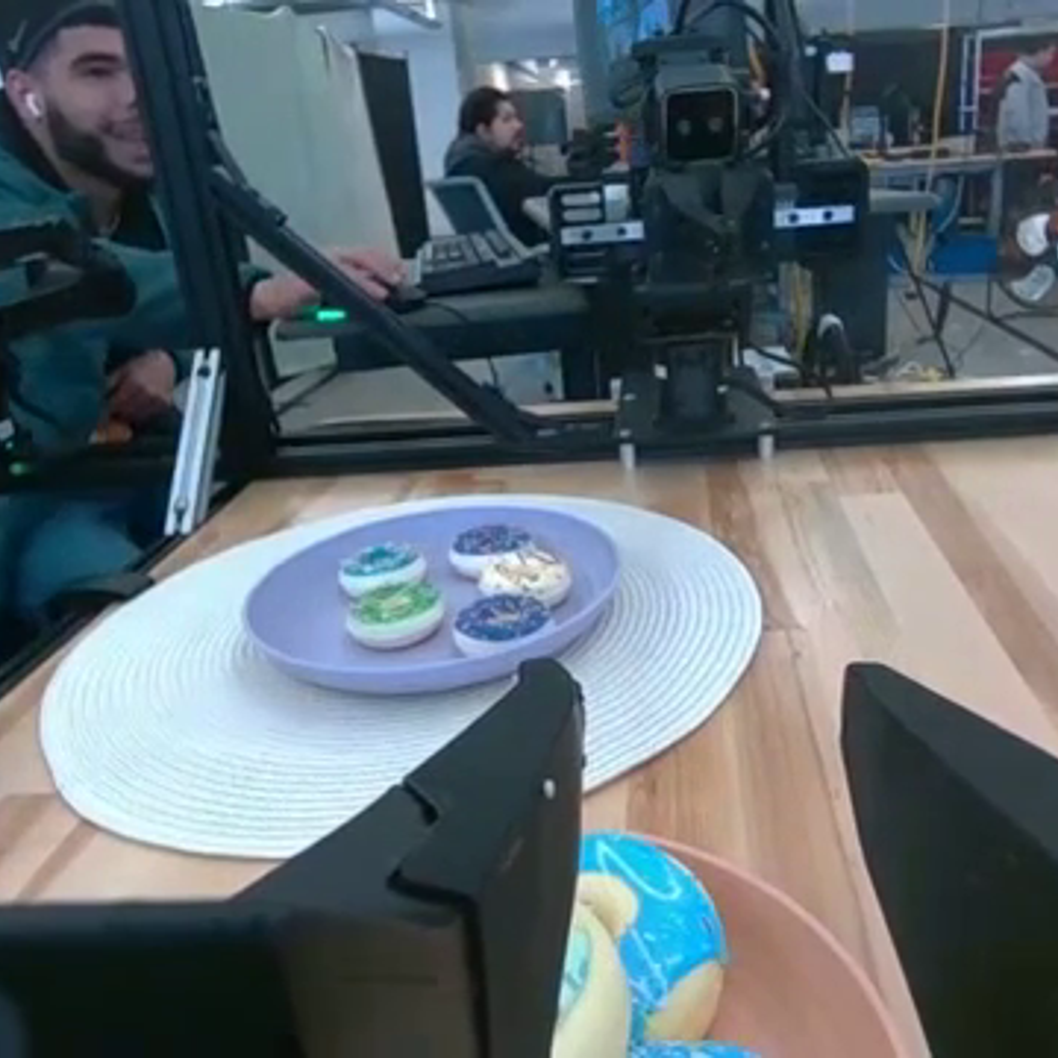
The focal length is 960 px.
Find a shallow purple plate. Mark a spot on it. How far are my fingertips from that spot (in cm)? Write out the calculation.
Where the fingertips would meet: pixel (716, 697), depth ~ 10.9 cm
Shallow purple plate: pixel (298, 601), depth ~ 51.1 cm
Ahead = object depth - fingertip depth = 51.1 - 10.9 = 40.2 cm
Right of the fingertips ~ -18.4 cm
Down from the fingertips ~ 1.7 cm
Distance = sqrt(ahead**2 + right**2 + down**2) = sqrt(40.2**2 + (-18.4)**2 + 1.7**2) = 44.2 cm
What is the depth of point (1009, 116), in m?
3.562
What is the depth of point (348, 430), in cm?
80.8
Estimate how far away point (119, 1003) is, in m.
0.036
